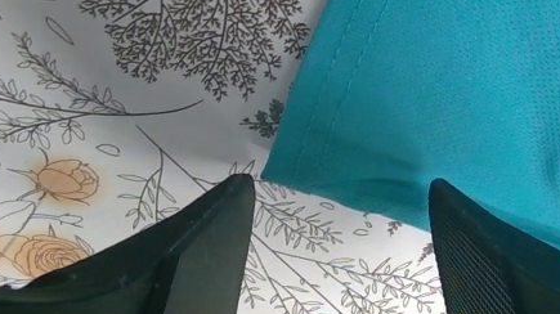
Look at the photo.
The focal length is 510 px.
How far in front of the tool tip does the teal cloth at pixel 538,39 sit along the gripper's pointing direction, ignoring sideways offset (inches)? Around 1.1 in to go.
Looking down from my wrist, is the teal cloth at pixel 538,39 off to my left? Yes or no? No
